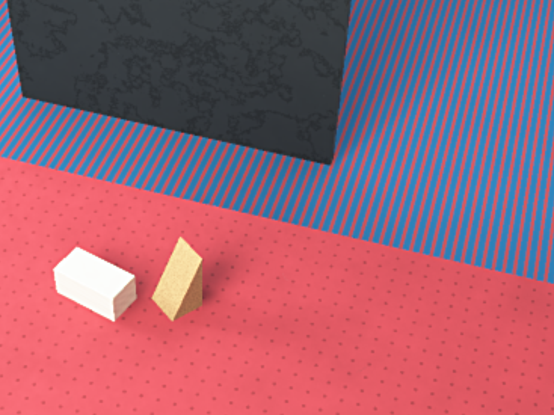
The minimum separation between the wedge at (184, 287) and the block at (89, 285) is 1.7cm.
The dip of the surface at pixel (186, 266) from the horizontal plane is 62 degrees.
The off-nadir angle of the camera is 46 degrees.
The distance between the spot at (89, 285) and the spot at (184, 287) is 10.1cm.
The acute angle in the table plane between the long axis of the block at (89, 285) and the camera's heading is 61 degrees.
